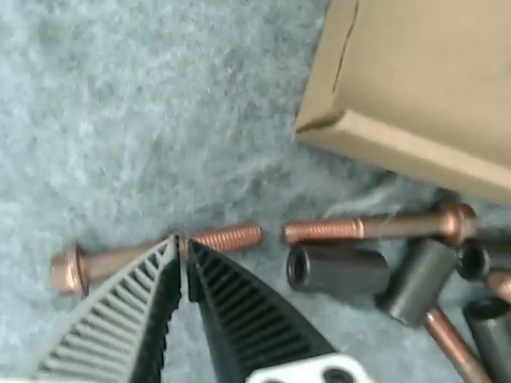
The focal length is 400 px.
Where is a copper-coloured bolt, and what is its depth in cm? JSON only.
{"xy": [452, 223], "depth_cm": 15.5}
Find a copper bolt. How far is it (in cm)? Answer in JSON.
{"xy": [440, 327], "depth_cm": 16.3}
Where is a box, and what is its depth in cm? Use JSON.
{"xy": [408, 93], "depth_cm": 16.1}
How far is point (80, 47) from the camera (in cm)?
14.1
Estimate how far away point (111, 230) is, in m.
0.147
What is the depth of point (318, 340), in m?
0.086
